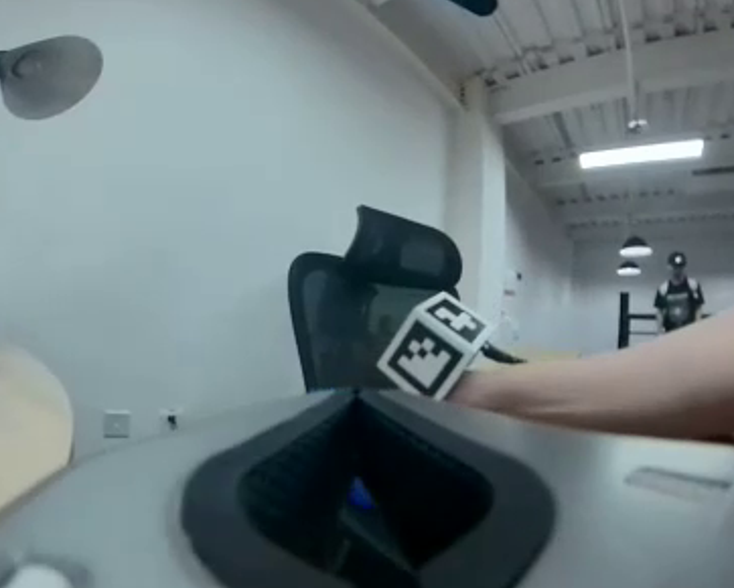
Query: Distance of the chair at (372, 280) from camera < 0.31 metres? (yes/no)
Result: no
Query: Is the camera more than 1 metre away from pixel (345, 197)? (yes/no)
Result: yes
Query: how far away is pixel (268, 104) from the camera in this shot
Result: ~1.04 metres
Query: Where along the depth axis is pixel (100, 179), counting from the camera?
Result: ~0.69 metres
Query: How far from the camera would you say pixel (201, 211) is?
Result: ~0.94 metres
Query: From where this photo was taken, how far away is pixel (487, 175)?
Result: ~2.05 metres
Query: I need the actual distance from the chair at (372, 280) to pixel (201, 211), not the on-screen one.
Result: ~0.69 metres
